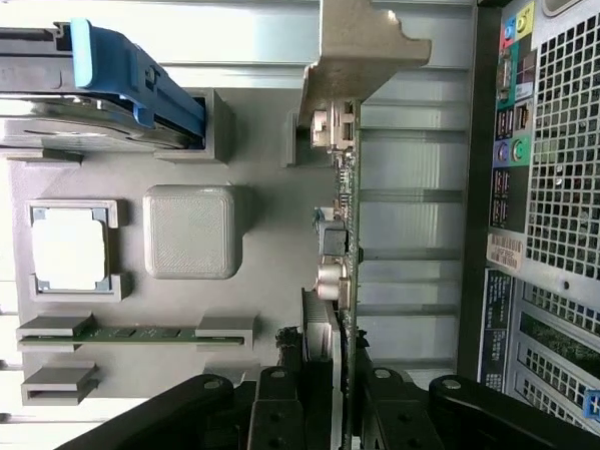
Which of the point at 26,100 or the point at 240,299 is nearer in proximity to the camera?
the point at 26,100

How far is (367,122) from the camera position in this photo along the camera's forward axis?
0.845 ft

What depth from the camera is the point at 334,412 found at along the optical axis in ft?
0.39

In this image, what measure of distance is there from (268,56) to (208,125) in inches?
2.88

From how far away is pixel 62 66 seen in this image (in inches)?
4.07

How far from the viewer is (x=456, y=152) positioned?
26.0cm

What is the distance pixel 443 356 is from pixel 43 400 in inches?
10.43

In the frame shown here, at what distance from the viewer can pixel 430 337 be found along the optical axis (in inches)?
10.80

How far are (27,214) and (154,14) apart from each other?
0.487 feet

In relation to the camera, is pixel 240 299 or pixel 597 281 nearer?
pixel 597 281

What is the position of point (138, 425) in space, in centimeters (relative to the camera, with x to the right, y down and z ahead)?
(-3.4, 4.3, 8.3)

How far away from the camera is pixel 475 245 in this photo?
0.829 ft

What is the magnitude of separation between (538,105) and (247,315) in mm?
209

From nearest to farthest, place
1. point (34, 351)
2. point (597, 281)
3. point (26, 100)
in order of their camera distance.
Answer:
1. point (26, 100)
2. point (597, 281)
3. point (34, 351)

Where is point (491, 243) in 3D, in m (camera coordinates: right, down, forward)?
(0.121, 0.011, 0.247)

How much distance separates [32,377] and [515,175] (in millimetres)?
322

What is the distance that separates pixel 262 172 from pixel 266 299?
8.4cm

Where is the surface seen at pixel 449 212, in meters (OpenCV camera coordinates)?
(0.100, -0.008, 0.265)

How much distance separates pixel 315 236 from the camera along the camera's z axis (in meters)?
0.26

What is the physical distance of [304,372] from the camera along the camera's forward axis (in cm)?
11.8

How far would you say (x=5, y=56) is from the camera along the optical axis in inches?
4.06

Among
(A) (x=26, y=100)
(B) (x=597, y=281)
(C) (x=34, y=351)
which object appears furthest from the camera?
(C) (x=34, y=351)

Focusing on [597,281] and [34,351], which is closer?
[597,281]
